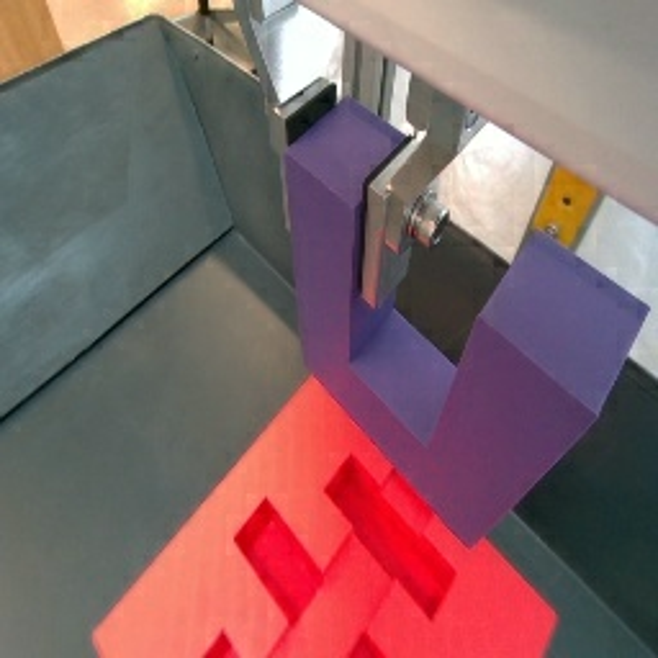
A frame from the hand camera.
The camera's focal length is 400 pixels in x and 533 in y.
Query: camera to the spot at pixel (399, 335) distance pls
Answer in millimeters. Reply in plain English.
Result: It's about 175 mm away.
Query: Estimate, in the real 3D scene, the distance from the spot at pixel (106, 191) to the spot at pixel (605, 471). Answer in millimeters. Reply in plain English.
Result: roughly 519 mm
Query: Does the spot at pixel (163, 266) fall at a range of less than 800 mm from the camera? True or false?
Result: True.
